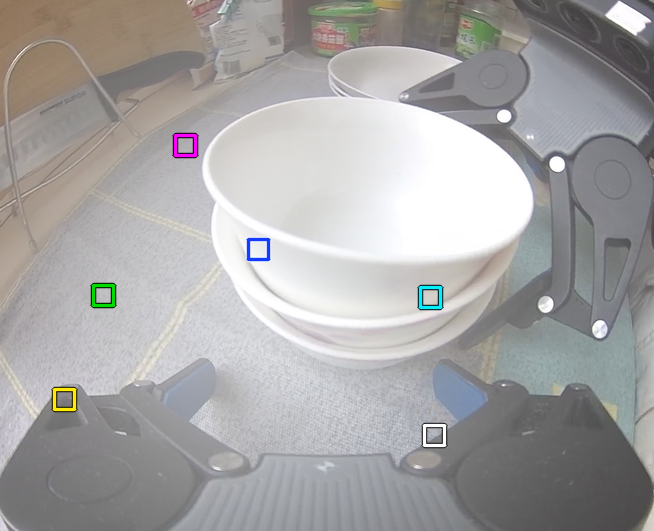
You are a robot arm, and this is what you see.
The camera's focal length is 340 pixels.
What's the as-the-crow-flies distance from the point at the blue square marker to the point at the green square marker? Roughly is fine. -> roughly 0.16 m
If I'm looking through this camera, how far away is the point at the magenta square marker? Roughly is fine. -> roughly 0.28 m
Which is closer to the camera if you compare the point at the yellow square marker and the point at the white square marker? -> the point at the yellow square marker
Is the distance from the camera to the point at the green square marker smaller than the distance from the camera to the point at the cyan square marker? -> no
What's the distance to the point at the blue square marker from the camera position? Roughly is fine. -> roughly 0.08 m
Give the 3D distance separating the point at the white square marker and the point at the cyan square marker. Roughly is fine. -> roughly 0.09 m
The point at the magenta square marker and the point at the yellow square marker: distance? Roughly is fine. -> roughly 0.26 m
